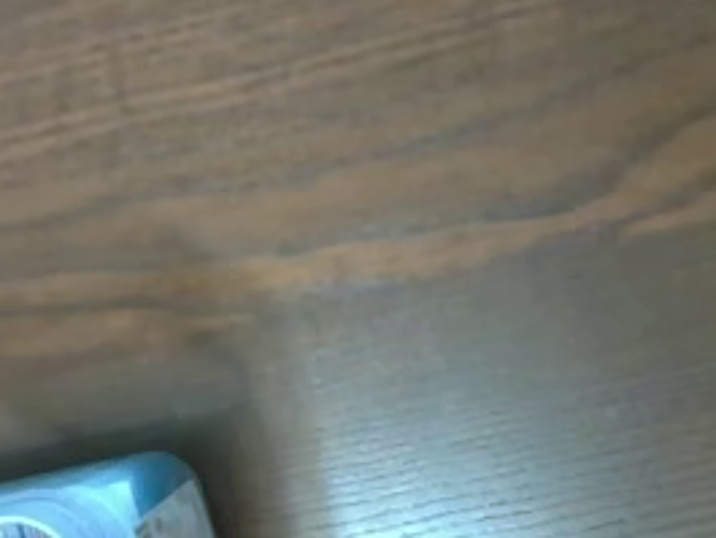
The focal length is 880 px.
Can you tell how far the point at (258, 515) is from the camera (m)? about 0.338 metres
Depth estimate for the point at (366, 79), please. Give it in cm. about 32.1 centimetres
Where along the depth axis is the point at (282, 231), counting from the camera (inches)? about 13.0 inches
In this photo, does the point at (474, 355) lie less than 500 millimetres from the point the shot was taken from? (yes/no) yes
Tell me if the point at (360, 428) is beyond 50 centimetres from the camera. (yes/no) no
